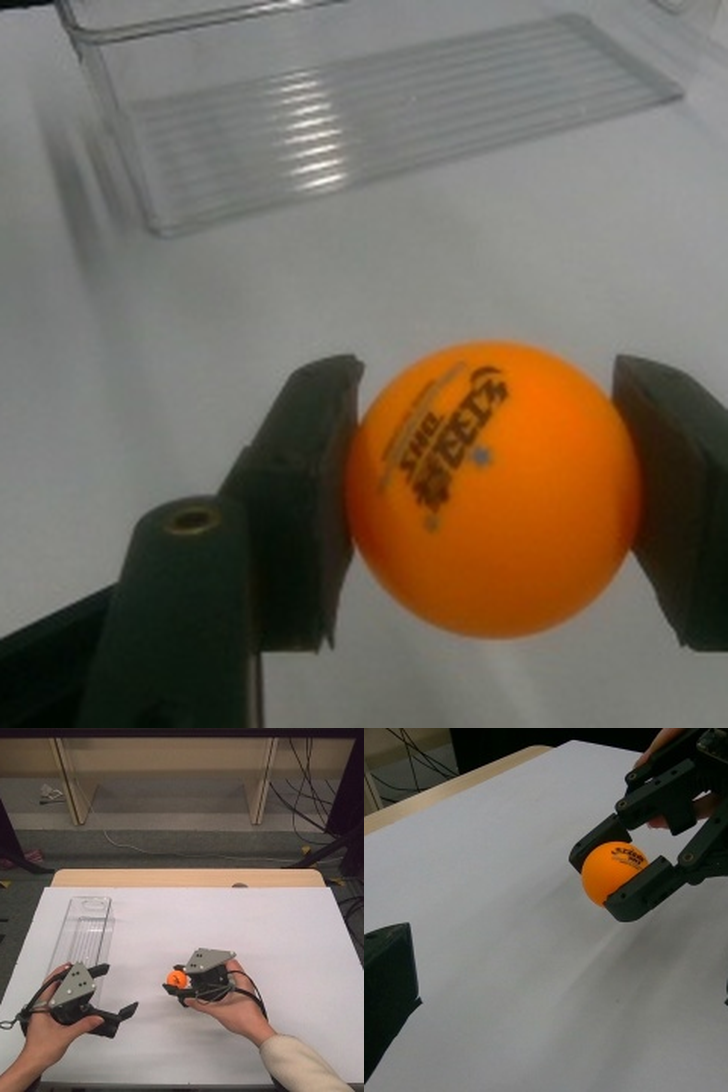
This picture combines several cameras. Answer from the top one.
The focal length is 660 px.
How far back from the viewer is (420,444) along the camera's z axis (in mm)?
77

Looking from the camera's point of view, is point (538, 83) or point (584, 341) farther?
point (538, 83)

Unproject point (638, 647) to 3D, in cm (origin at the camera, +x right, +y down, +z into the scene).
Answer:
(6.6, 6.8, 15.2)

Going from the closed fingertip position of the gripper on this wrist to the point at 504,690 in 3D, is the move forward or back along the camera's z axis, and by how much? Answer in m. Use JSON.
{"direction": "forward", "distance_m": 0.037}

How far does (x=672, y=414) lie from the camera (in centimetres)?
7.6

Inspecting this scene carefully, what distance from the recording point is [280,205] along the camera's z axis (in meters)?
0.256

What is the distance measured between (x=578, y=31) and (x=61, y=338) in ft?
0.967

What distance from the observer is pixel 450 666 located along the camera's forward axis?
0.152 metres

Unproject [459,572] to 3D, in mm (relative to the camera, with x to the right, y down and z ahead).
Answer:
(11, 23, 74)

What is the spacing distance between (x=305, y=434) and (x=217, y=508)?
13 mm

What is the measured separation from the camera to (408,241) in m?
0.242

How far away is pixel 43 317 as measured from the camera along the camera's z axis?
22.3 centimetres

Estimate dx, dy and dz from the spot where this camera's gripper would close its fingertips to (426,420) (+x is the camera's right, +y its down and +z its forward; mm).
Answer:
(-12, 0, -33)

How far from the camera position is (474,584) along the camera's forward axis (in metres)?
0.074

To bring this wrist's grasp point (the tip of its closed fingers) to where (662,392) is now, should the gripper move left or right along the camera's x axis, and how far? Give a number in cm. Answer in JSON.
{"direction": "right", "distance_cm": 1.9}

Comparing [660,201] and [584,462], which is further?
[660,201]

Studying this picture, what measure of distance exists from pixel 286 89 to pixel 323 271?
11.9 centimetres

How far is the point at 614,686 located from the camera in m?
0.146

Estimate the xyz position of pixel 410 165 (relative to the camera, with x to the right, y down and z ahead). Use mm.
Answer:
(20, -81, 268)

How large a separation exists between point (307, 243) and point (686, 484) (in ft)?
0.619

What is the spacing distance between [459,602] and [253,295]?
0.547 feet

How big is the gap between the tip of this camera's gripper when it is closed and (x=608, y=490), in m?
0.038

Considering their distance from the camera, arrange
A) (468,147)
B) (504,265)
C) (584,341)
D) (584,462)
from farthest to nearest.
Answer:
(468,147), (504,265), (584,341), (584,462)

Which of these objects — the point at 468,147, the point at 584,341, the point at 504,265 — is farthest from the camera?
the point at 468,147

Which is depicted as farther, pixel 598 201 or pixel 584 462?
pixel 598 201

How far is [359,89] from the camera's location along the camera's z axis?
0.304 m

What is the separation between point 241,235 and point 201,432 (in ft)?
0.276
